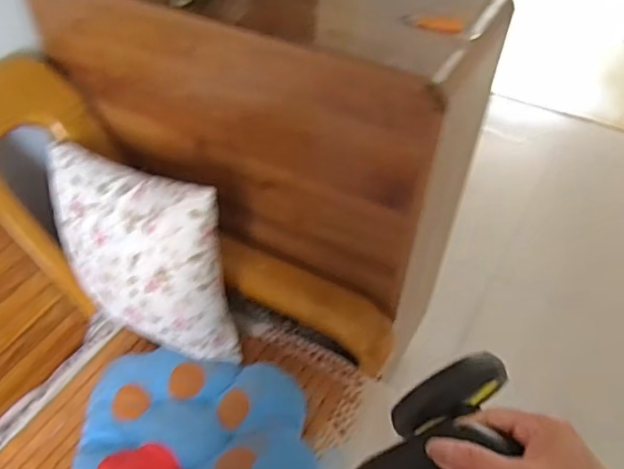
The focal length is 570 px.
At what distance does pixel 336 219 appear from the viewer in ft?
3.220

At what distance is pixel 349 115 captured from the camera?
829 mm

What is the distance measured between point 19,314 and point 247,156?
20.29 inches

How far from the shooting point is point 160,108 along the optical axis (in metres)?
1.044

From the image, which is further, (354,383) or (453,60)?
(354,383)

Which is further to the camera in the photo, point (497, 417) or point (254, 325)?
point (254, 325)

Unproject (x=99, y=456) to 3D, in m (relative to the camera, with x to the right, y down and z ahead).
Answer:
(-0.360, 0.375, 0.924)

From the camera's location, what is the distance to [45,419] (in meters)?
0.983

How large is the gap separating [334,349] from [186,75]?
56.3 cm

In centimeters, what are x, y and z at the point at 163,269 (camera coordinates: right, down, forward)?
(-23.9, 5.6, 90.1)

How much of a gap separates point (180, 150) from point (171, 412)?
0.482 meters

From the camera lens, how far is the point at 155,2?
90.4cm

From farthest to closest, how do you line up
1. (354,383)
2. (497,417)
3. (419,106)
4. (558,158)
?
(558,158), (354,383), (419,106), (497,417)

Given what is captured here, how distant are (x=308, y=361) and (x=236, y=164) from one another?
15.85 inches

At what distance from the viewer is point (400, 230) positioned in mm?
938

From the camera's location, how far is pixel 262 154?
0.986 m

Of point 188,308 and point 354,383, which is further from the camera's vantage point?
point 354,383

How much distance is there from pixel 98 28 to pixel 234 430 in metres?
0.723

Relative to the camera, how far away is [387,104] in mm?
776

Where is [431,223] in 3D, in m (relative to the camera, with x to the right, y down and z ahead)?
(0.224, -0.019, 1.082)

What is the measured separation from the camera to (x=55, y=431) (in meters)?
0.977

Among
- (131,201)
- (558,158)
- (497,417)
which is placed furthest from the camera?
(558,158)

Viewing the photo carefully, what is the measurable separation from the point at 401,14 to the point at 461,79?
0.432 ft
